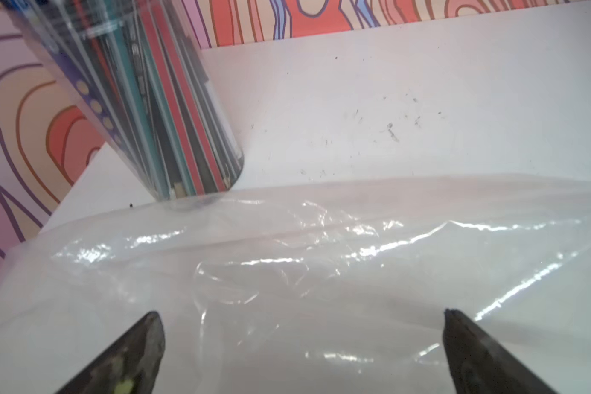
Question: How big is the gap between the gripper tips and the pencil cup at pixel [110, 39]?
Answer: 155 mm.

